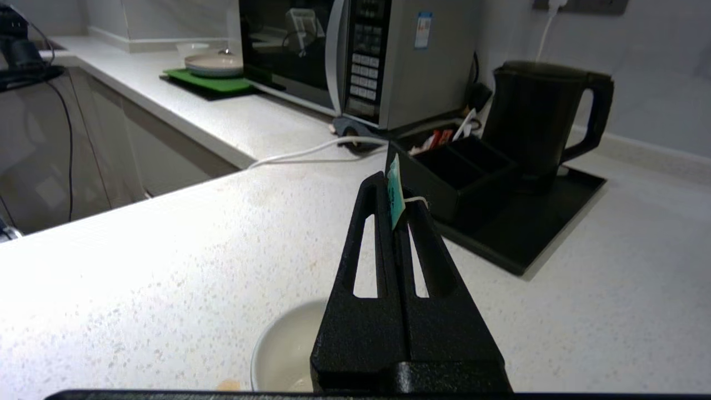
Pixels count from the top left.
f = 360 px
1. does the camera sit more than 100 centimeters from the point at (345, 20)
Nope.
